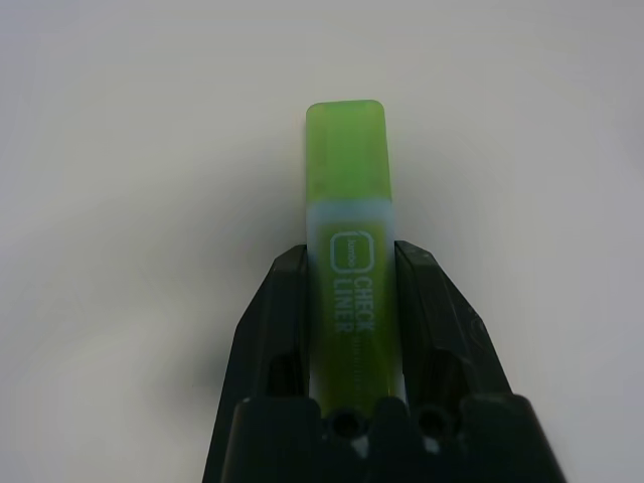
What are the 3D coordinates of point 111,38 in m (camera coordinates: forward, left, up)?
(0.150, 0.080, 0.078)

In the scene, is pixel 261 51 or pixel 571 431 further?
pixel 261 51

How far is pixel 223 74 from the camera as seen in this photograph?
14.2cm

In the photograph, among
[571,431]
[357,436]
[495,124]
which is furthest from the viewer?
[495,124]

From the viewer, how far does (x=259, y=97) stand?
0.453 ft

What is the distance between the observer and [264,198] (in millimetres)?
127

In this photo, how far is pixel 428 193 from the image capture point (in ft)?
0.406

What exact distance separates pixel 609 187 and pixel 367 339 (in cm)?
8.8

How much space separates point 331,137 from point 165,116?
64 millimetres

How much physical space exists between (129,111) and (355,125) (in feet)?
0.273

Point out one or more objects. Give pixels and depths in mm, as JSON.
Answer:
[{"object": "light-green bar", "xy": [350, 201], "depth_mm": 110}]

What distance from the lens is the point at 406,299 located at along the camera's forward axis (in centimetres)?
9.9

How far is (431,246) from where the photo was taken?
119 mm

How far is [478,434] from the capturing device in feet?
0.195

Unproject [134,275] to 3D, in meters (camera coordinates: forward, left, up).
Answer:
(0.123, 0.058, -0.010)

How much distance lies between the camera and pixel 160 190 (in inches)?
5.16

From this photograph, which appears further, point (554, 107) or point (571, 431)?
point (554, 107)

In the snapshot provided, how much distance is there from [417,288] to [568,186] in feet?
0.217
